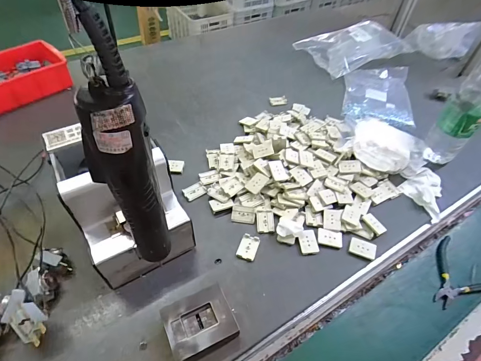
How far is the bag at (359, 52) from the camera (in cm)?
80.9
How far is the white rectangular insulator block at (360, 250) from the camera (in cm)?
45.4
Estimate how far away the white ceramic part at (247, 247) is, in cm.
45.1
